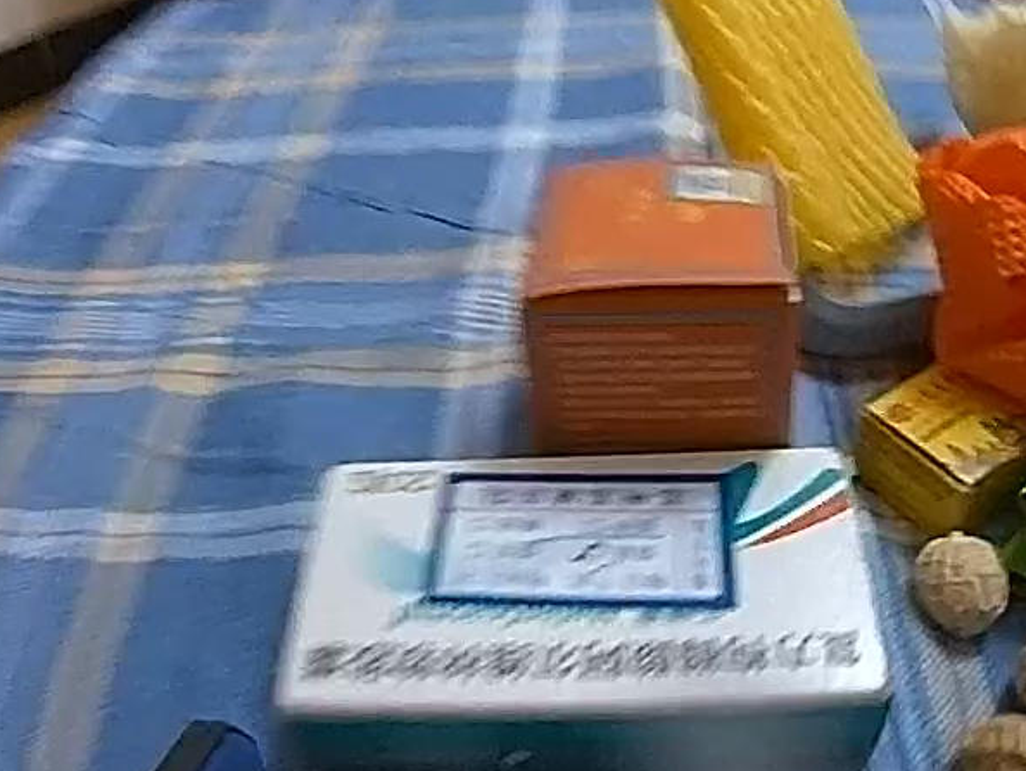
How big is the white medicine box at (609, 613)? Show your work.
Actual size ≈ 8.9 cm
Opposite edges: (289, 624), (873, 604)
Size in pixels = √((873 − 289)² + (624 − 604)²) = 584 px
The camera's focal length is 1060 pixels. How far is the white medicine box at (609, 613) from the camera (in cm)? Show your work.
Depth = focal length × actual size ÷ size in pixels = 1060 × 8.9 ÷ 584 = 16.2 cm
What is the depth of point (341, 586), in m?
0.159
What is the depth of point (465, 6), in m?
0.377
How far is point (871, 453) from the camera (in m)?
0.198
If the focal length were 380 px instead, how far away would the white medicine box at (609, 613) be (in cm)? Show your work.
Depth = focal length × actual size ÷ size in pixels = 380 × 8.9 ÷ 584 = 5.8 cm
